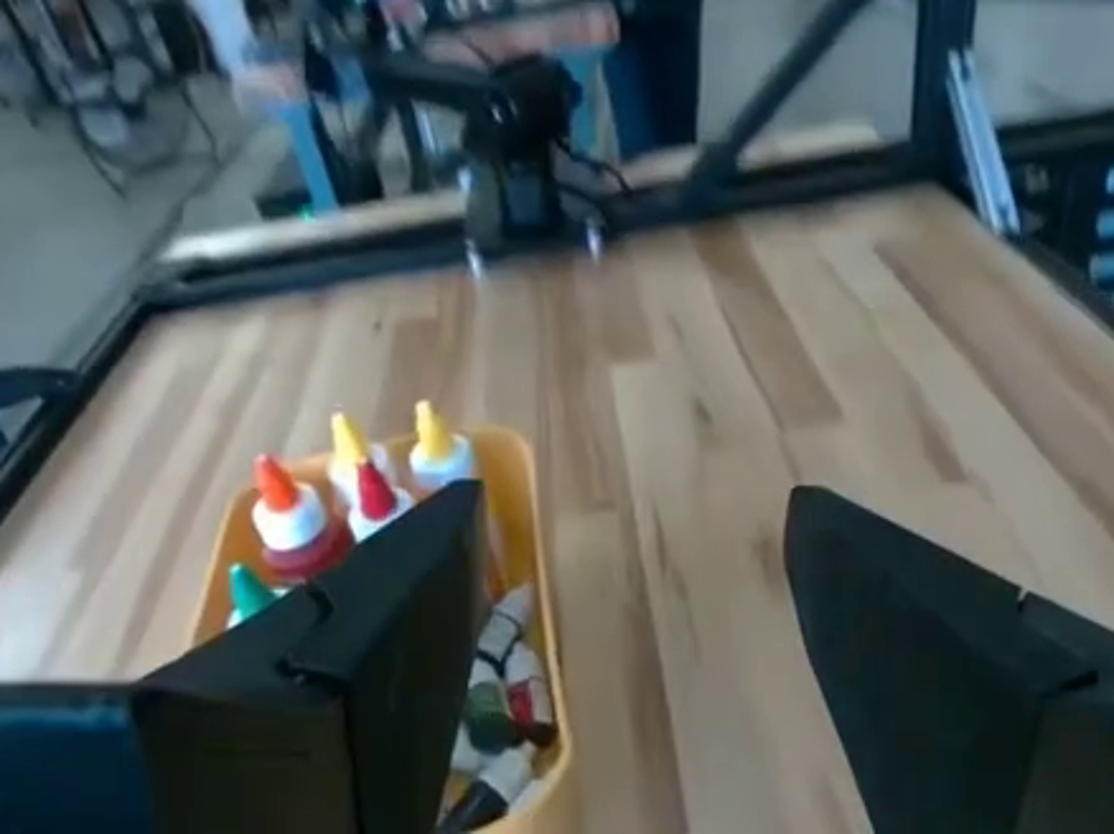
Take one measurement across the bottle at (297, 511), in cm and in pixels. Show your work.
Physical size ≈ 2.8 cm
Edges: (263, 538), (317, 496)
Apparent size = √((317 − 263)² + (538 − 496)²) = 68 px
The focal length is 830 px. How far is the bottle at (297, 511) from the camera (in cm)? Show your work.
Depth = focal length × physical size / apparent size = 830 × 2.8 / 68 = 34.2 cm
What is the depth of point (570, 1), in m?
0.59
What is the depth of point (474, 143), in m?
0.71
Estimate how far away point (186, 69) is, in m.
5.04
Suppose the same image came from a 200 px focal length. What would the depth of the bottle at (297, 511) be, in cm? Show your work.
Depth = focal length × physical size / apparent size = 200 × 2.8 / 68 = 8.2 cm
